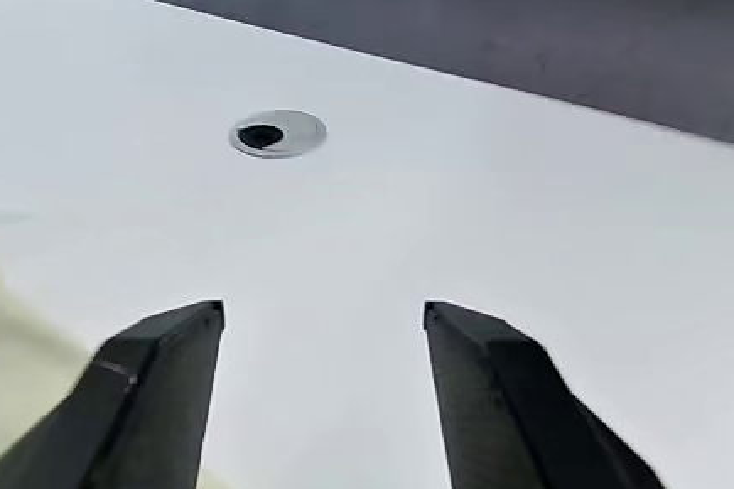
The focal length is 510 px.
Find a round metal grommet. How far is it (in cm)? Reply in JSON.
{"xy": [274, 134], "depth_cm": 32.8}
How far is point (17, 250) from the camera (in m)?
0.243
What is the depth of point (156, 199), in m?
0.277
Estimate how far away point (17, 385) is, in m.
0.180
